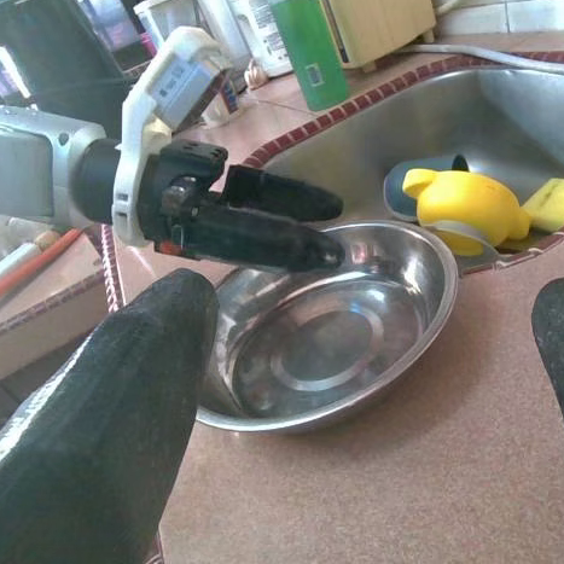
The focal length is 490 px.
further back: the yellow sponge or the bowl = The yellow sponge
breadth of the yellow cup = 11.3cm
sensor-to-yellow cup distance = 47.3cm
